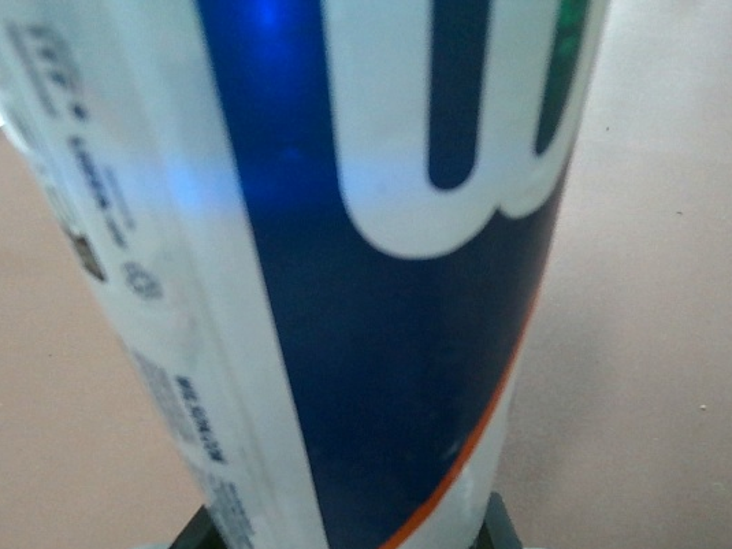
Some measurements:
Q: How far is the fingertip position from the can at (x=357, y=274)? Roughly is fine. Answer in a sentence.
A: Measured from the fingertips, the can at (x=357, y=274) is 13 centimetres away.
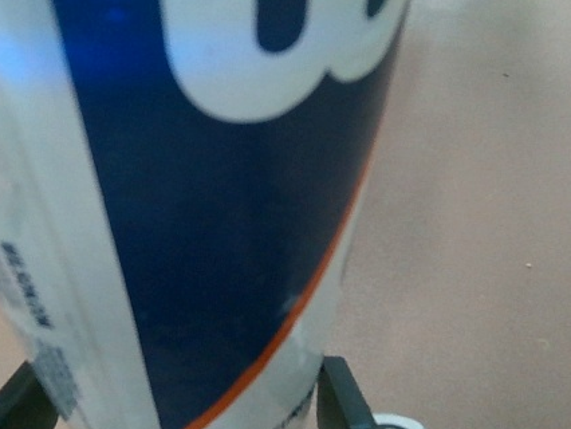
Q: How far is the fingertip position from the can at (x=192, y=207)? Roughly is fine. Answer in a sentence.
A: Measured from the fingertips, the can at (x=192, y=207) is 12 centimetres away.
